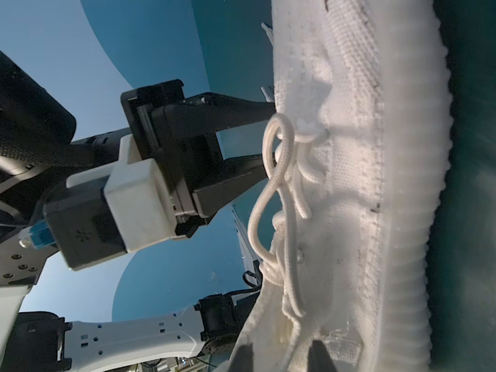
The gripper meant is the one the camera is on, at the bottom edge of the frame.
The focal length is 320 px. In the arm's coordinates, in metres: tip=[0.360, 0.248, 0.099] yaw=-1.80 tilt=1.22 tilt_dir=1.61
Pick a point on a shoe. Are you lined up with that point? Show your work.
Shoe: pixel (358, 126)
Spot straight below the gripper: (492, 263)
Offset right in the picture ~ -0.052 m
Offset up in the picture ~ 0.032 m
Picture right, in the arm's axes = (cos(yaw), sin(yaw)) = (cos(-1.80), sin(-1.80)) = (-0.227, -0.974)
Picture up, in the arm's axes = (-sin(yaw), cos(yaw)) = (0.974, -0.227)
Move = offset right * picture right + offset up * picture up = -0.052 * (-0.227, -0.974) + 0.032 * (0.974, -0.227) = (0.043, 0.043) m
Goal = tip + move = (0.360, 0.248) + (0.043, 0.043) = (0.403, 0.291) m
Length of the move = sqrt(0.043**2 + 0.043**2) = 0.061 m
Lined up (within 0.02 m)? 0.061 >= 0.02, so no
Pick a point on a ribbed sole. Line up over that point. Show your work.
Ribbed sole: pixel (393, 367)
Spot straight below the gripper: (492, 263)
Offset right in the picture ~ 0.000 m
Offset up in the picture ~ -0.068 m
Picture right, in the arm's axes = (cos(yaw), sin(yaw)) = (cos(-1.80), sin(-1.80)) = (-0.227, -0.974)
Picture up, in the arm's axes = (-sin(yaw), cos(yaw)) = (0.974, -0.227)
Move = offset right * picture right + offset up * picture up = 0.000 * (-0.227, -0.974) + (-0.068) * (0.974, -0.227) = (-0.066, 0.015) m
Goal = tip + move = (0.360, 0.248) + (-0.066, 0.015) = (0.294, 0.263) m
Length of the move = sqrt((-0.066)**2 + 0.015**2) = 0.068 m
Lined up before moving (within 0.02 m)? 0.068 >= 0.02, so no
